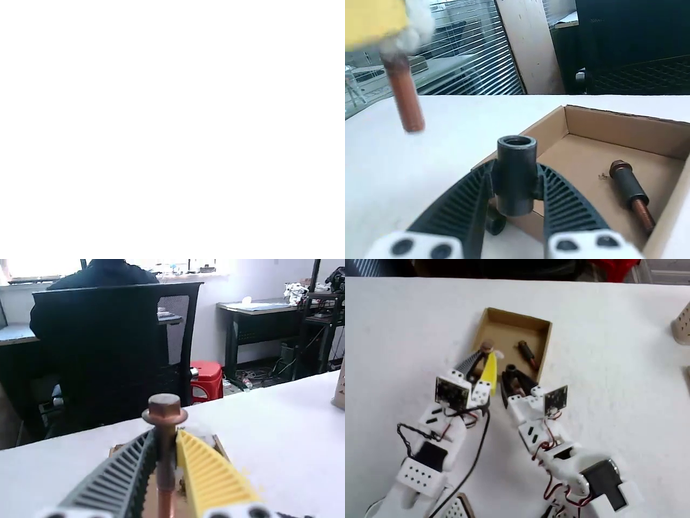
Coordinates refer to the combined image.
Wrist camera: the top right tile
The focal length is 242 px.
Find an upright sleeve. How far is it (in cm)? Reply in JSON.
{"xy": [516, 153], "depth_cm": 10.8}
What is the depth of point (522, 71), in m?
1.090
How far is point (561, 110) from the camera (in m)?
0.309
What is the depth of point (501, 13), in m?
0.981
